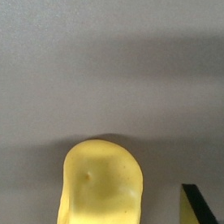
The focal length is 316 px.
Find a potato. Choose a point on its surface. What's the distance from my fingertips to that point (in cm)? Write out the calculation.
Where the fingertips would meet: at (88, 205), depth ≈ 16.4 cm
Potato: at (98, 207), depth ≈ 18.2 cm
Ahead = object depth - fingertip depth = 18.2 - 16.4 = 1.8 cm
Right of the fingertips ≈ 0.5 cm
Down from the fingertips ≈ 0.8 cm
Total distance = sqrt(ahead^2 + right^2 + down^2) = sqrt(1.8^2 + 0.5^2 + 0.8^2) = 2.0 cm
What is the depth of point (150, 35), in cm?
20.8
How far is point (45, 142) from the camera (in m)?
0.22
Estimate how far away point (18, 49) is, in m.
0.21
